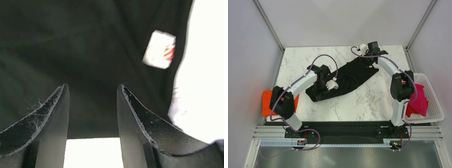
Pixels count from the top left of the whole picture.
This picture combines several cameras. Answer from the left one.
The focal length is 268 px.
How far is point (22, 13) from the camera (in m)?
0.226
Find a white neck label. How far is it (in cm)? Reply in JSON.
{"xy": [158, 48], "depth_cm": 25.2}
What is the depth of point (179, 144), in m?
0.072
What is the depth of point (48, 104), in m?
0.116
